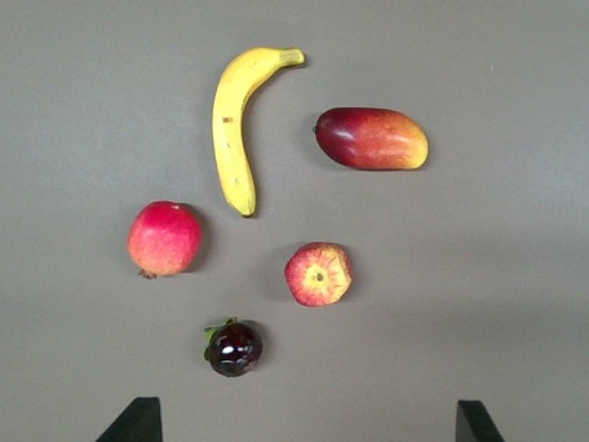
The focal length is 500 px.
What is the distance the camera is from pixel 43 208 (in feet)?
2.005

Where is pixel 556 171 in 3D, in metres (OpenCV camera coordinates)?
(0.300, -0.057, 0.550)

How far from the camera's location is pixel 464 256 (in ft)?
1.856

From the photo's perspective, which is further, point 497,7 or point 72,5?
point 72,5

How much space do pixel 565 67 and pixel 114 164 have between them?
1.727 ft

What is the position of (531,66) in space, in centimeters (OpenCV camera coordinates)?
(26.7, -17.4, 54.6)

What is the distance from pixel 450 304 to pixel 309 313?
0.543 feet

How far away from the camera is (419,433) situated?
583mm

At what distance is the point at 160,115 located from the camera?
59.1 cm

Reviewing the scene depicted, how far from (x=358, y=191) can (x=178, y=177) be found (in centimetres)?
20.8

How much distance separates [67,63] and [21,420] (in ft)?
1.413

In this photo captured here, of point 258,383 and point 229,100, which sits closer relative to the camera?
point 229,100

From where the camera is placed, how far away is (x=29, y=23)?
0.599 m

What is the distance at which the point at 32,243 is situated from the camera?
61.5 centimetres

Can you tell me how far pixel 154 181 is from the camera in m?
0.596

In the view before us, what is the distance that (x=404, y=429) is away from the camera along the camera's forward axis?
58.5cm

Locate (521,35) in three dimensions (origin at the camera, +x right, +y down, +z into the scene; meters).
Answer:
(0.254, -0.208, 0.545)

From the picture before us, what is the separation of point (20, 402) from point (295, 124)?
1.553ft

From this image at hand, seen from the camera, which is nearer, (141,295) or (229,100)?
(229,100)

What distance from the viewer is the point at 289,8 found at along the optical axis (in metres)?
0.570

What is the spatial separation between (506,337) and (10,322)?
0.592 m
